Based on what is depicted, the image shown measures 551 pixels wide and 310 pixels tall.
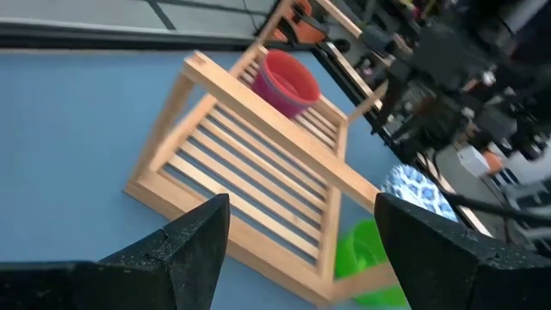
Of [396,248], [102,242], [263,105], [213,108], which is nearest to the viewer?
[396,248]

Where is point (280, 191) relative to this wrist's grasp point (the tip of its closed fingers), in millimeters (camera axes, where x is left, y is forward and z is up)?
(7, 278, -28)

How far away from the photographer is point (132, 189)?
258mm

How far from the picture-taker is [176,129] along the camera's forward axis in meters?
0.328

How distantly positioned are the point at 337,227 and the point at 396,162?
0.371 meters

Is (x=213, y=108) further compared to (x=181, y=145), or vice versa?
(x=213, y=108)

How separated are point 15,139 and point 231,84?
0.204 meters

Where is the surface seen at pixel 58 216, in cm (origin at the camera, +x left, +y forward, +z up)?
(17.8, 22.2, -4.7)

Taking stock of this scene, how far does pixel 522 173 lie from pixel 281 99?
429.1 centimetres

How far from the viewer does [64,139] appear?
0.258 metres

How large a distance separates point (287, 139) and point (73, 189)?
196 millimetres

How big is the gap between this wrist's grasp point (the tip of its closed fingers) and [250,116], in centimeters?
8.6

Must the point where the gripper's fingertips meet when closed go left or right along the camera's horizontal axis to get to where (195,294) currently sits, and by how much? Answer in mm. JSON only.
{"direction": "left", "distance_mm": 32}

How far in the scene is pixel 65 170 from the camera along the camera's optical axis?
244 mm

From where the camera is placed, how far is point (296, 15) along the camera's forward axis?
220.8 centimetres

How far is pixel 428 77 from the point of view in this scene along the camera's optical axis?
29.5 centimetres

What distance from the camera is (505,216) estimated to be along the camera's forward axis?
619mm

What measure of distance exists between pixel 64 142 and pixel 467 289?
1.028ft

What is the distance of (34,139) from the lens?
24.3 cm

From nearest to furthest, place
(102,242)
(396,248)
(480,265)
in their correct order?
(480,265)
(396,248)
(102,242)

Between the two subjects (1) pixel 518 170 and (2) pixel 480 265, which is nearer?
(2) pixel 480 265

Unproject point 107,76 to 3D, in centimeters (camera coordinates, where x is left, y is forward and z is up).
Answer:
(20.2, 32.6, 9.6)

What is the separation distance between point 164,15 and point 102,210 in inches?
78.00

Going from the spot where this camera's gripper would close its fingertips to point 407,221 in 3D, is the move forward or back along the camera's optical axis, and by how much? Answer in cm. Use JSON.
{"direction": "back", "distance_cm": 2.6}

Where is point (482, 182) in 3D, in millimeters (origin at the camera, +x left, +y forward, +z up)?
(-2751, 3719, -340)

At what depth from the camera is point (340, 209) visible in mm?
453

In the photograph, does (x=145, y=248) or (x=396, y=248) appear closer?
(x=145, y=248)
